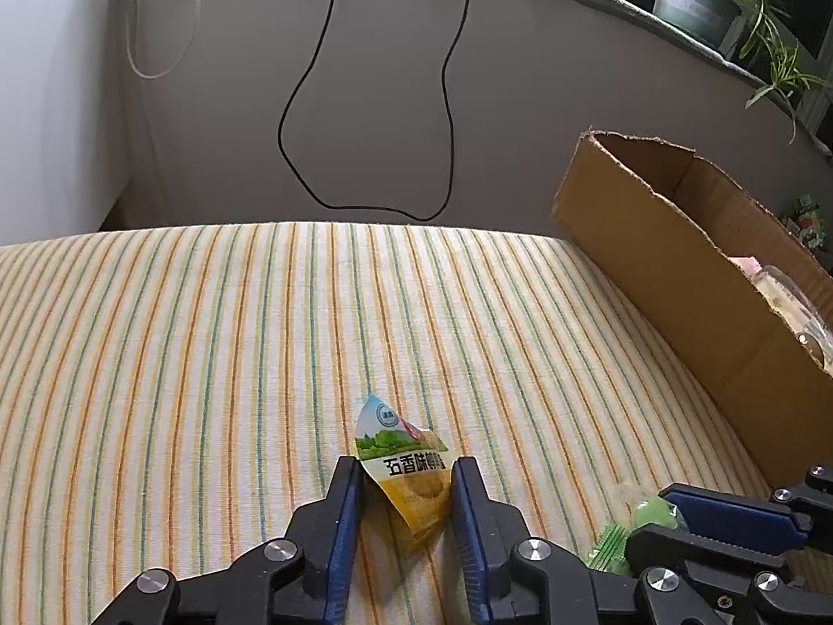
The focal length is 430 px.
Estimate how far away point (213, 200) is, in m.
0.47
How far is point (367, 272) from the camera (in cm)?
18.0
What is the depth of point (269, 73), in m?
0.36
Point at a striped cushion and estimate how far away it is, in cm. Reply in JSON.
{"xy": [105, 407], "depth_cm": 11.8}
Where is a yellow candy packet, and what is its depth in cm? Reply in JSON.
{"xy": [401, 457], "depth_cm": 10.8}
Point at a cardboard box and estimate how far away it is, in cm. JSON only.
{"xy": [648, 210], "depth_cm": 17.6}
